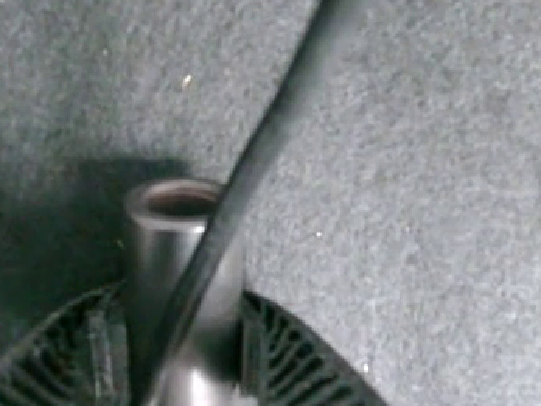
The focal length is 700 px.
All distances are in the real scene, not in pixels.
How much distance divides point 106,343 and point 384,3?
73 mm

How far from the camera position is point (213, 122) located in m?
0.121

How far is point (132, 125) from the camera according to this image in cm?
11.8

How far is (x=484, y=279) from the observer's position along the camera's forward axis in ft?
0.439

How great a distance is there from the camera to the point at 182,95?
4.69 inches

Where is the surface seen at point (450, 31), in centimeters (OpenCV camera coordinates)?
(3.1, -3.0, 12.6)

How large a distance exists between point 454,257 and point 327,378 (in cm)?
4.2

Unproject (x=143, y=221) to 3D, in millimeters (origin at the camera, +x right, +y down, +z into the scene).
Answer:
(-19, 3, 105)

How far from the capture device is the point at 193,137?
0.120 m

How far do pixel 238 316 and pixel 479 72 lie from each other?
0.060 metres

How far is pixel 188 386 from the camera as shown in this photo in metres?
0.114

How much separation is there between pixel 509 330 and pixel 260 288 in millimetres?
47

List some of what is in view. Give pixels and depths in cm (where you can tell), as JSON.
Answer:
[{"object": "dark grey sleeve", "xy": [168, 249], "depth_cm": 10.5}, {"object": "black cable", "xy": [311, 63]}]

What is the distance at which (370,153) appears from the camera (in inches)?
4.98

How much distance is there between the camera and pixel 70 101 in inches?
4.56
